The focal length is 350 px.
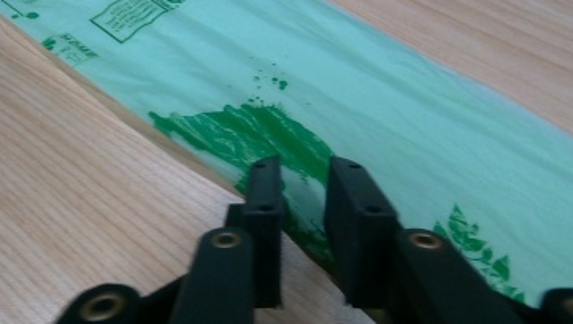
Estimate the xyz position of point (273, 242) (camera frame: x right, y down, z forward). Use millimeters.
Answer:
(-3, 18, 75)

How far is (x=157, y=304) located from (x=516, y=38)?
0.182 meters

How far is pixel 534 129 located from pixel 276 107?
101 mm

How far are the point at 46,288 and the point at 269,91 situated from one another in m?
0.098

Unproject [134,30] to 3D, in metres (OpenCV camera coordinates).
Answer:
(-0.064, -0.055, 0.143)

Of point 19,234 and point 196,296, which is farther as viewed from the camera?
point 19,234

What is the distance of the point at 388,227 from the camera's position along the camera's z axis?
7.3cm

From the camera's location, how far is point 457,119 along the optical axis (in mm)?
137

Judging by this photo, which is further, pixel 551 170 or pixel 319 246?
pixel 551 170

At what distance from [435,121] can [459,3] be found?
2.88 inches

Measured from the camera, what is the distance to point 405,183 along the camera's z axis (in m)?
0.122

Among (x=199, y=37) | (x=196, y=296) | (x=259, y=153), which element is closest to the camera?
(x=196, y=296)

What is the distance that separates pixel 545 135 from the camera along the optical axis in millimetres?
138

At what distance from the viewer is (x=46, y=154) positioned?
0.374 ft

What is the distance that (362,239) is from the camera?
0.074 metres

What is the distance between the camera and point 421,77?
146 mm

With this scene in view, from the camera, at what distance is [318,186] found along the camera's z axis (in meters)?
0.117

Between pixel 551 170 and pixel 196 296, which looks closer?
pixel 196 296

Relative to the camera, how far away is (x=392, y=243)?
7.2 centimetres

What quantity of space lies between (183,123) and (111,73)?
0.037m

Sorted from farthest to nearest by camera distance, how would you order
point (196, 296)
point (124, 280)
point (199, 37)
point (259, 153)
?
point (199, 37)
point (259, 153)
point (124, 280)
point (196, 296)

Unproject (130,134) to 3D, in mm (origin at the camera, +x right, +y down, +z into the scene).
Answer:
(-56, -10, 121)

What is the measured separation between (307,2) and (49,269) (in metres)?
0.146
